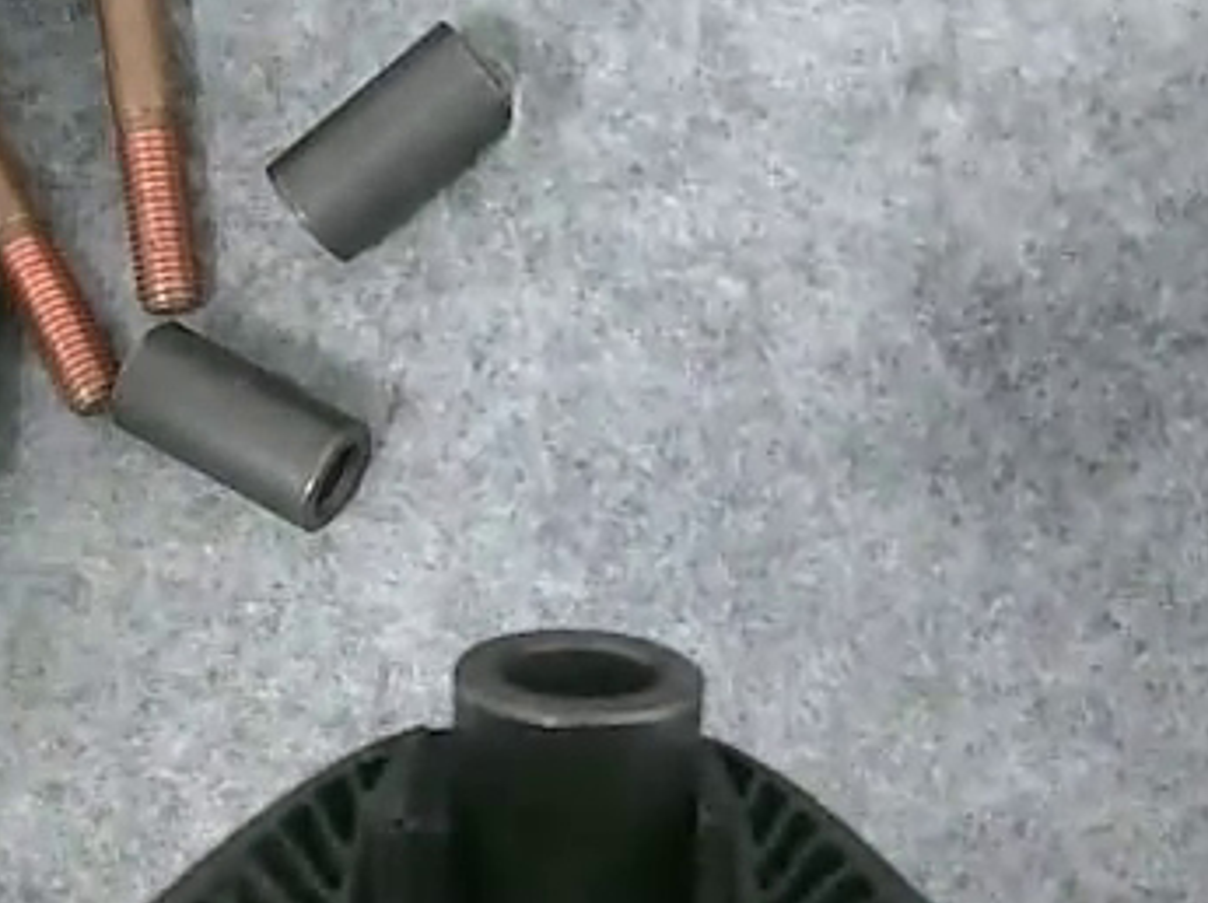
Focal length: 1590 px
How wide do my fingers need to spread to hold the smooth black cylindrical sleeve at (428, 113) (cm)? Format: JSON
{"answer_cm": 1.7}

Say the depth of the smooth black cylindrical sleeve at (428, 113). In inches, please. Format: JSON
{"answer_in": 8.8}

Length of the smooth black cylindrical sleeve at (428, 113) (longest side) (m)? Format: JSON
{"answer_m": 0.034}

